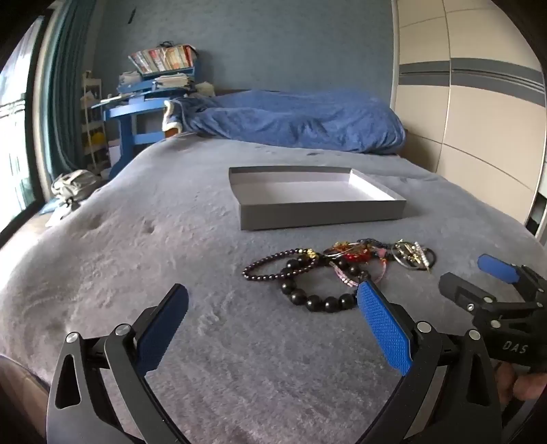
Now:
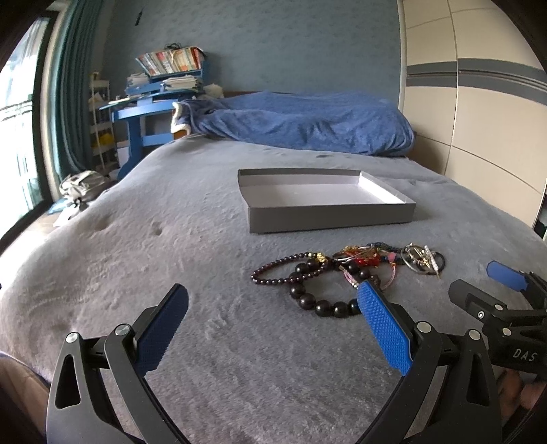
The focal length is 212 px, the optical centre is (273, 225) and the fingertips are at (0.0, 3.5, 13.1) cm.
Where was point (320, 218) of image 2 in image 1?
[309, 214]
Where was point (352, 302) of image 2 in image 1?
[343, 297]
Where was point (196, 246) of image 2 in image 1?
[187, 244]
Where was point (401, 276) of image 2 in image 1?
[391, 271]
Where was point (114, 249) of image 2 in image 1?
[106, 248]
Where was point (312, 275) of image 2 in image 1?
[303, 271]
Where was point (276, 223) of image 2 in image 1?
[267, 220]
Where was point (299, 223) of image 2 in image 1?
[289, 220]
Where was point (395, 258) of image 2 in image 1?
[385, 254]
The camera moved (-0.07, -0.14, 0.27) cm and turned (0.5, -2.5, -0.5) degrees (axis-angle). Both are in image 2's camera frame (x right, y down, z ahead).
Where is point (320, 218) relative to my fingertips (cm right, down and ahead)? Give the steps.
In image 1: (309, 214)
Lens distortion: small
Corrected for the turn = (309, 214) rotated by (-0.5, 2.5, 0.5) degrees = (319, 216)
Parallax in y = 216 - 218 = -2 px, too small to triangulate
Depth by eye ≈ 27.5 cm
Right of the camera = (x - centre x) · depth / focal length = (320 - 273) · 27.5 / 212 = 6.1 cm
Down from the camera = (y - centre y) · depth / focal length = (218 - 225) · 27.5 / 212 = -0.9 cm
Offset = (right, down, depth) - fingertips = (6.1, -0.9, 27.5) - (0.0, 3.5, 13.1) = (6.1, -4.4, 14.4) cm
If I closed now, would that point be between the fingertips? no
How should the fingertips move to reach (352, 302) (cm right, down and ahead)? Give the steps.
In image 1: (343, 297)
Lens distortion: too large to triangulate
Depth by eye ≈ 16.3 cm
Right of the camera ≈ 6.7 cm
Down from the camera ≈ 6.5 cm
Offset = (right, down, depth) - fingertips = (6.7, 6.5, 16.3) - (0.0, 3.5, 13.1) = (6.7, 3.0, 3.2) cm
If I closed now, would that point be between the fingertips? no
